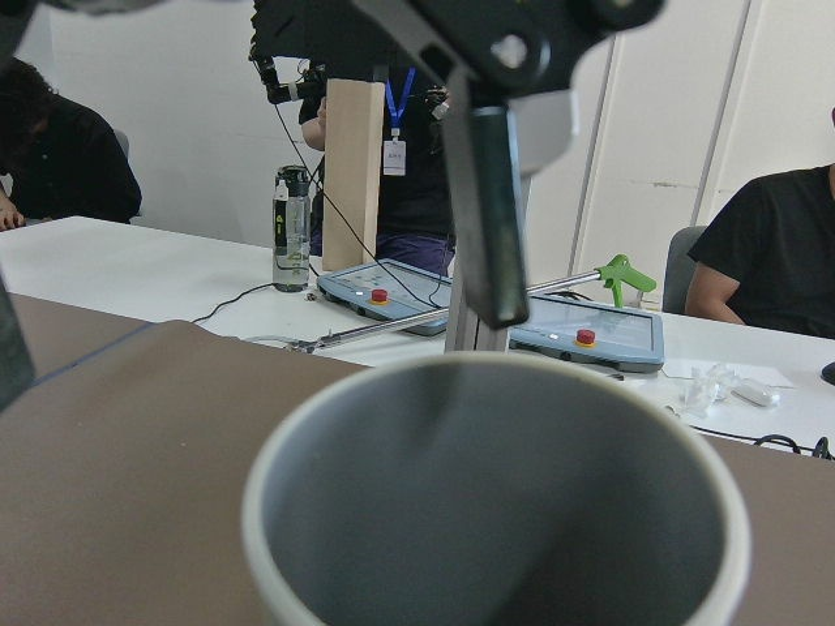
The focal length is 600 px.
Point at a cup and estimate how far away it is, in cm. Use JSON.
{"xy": [465, 488], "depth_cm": 14.5}
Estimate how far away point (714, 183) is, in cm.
227.7
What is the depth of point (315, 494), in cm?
12.4
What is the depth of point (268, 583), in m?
0.089
